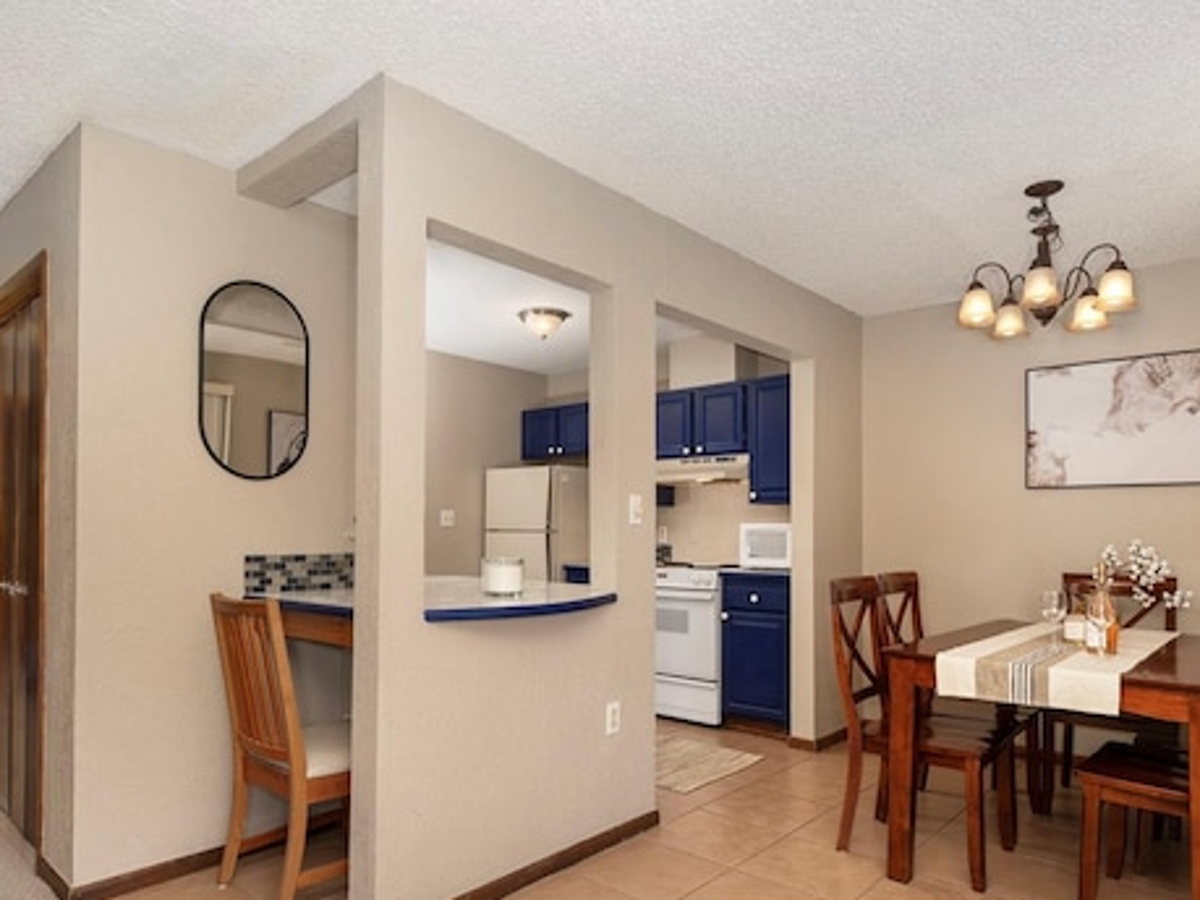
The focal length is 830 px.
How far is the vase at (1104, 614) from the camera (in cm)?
278.5
